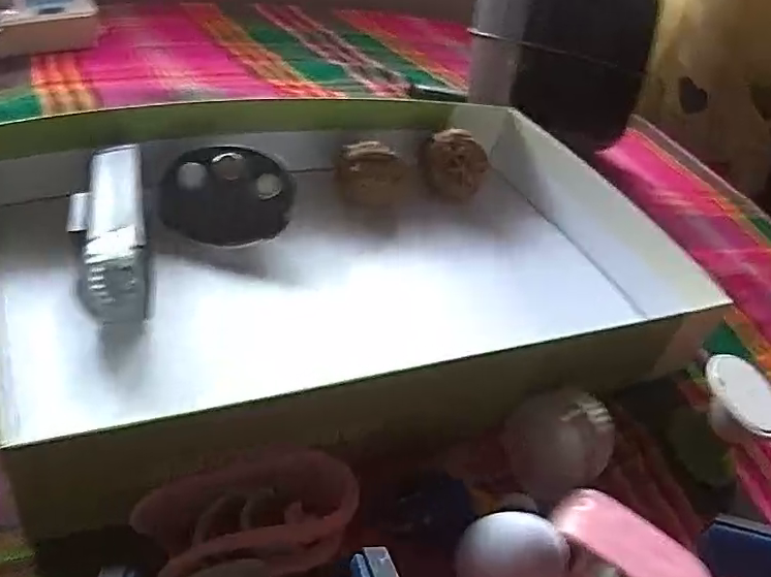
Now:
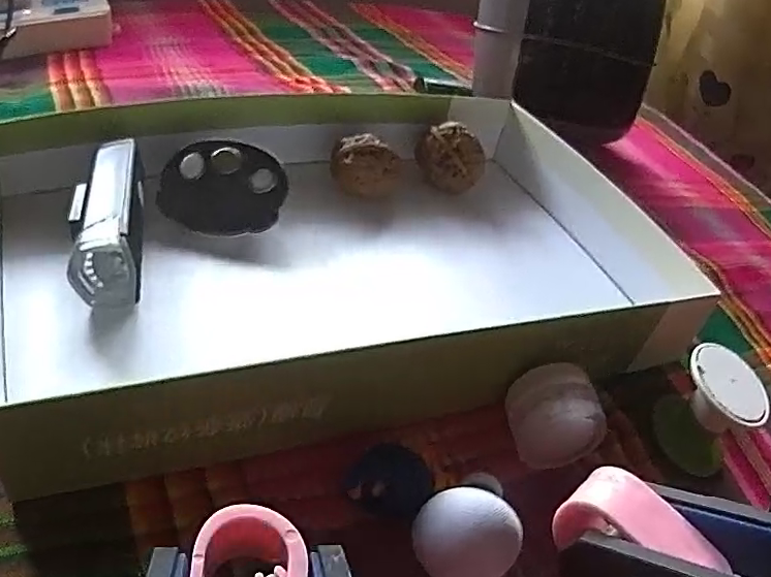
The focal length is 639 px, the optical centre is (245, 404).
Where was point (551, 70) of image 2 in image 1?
[547, 78]
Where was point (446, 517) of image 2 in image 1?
[490, 542]
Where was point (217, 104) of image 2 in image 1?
[216, 108]
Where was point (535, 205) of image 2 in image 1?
[537, 214]
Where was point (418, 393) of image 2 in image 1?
[448, 412]
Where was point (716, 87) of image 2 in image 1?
[694, 93]
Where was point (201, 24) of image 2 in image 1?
[186, 27]
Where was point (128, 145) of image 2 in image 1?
[131, 150]
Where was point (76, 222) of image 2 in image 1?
[79, 233]
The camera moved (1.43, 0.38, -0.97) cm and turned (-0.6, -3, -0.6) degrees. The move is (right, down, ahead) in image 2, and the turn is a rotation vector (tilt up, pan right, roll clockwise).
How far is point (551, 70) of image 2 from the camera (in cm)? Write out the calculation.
In image 1: (547, 78)
Lens distortion: too large to triangulate
Depth ≈ 28.5 cm
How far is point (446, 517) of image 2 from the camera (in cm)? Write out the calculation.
In image 1: (490, 542)
Lens distortion: too large to triangulate
Depth ≈ 13.5 cm
